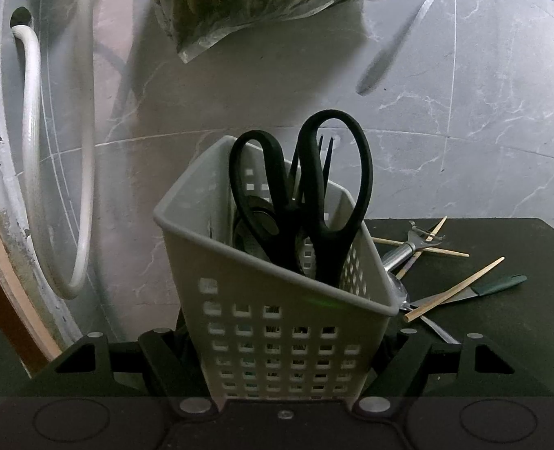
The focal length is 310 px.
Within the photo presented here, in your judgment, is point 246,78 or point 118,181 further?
point 118,181

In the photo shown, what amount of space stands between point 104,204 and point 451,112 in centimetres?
55.5

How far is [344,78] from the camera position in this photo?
370mm

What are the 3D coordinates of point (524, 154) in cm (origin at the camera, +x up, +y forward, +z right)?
(14.6, 42.9, 46.8)

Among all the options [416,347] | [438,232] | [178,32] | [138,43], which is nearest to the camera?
[416,347]

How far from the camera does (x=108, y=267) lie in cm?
47.9

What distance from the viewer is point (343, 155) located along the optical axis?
0.42 meters

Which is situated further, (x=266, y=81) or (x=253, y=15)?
(x=266, y=81)

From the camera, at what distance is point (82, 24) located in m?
0.22

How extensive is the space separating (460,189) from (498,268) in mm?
165

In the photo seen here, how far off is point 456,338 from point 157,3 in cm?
41.7

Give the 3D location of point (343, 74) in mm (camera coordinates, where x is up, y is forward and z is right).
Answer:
(202, 368, 87)

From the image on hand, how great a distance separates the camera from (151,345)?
85 mm

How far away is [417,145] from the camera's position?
419 mm

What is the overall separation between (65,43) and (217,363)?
467 millimetres

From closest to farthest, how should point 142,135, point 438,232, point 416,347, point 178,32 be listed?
point 416,347 < point 178,32 < point 142,135 < point 438,232

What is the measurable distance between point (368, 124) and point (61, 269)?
52.0 cm

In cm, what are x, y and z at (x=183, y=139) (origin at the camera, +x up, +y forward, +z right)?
(11.8, 39.4, -12.7)

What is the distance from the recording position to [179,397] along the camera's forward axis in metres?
0.06

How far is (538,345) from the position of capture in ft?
0.71

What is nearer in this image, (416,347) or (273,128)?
(416,347)

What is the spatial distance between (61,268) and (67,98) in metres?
0.27

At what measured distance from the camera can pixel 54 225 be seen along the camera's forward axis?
0.39 metres
